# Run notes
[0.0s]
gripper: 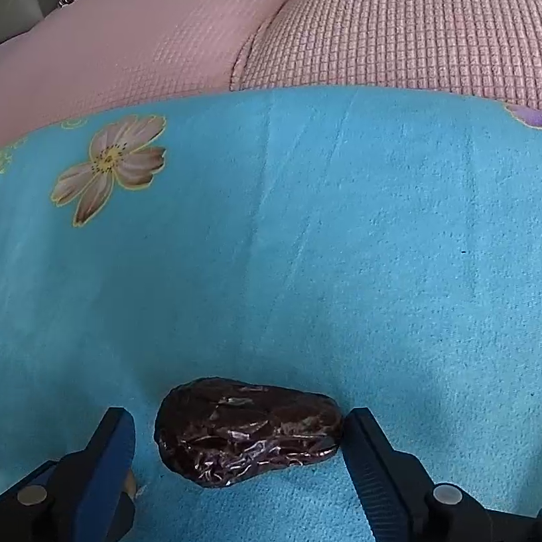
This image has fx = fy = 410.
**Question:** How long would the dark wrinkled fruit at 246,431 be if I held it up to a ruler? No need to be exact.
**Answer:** It measures roughly 5 centimeters.

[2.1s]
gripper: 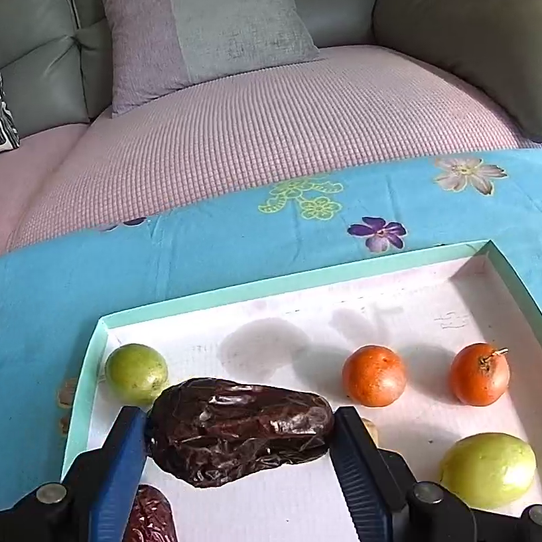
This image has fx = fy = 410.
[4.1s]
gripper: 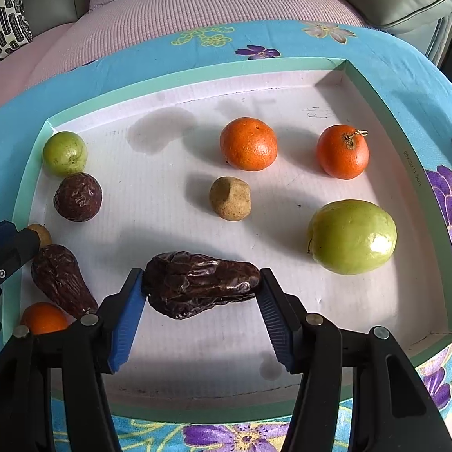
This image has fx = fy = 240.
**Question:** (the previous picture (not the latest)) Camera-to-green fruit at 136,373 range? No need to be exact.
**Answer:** Estimated at 24 centimeters.

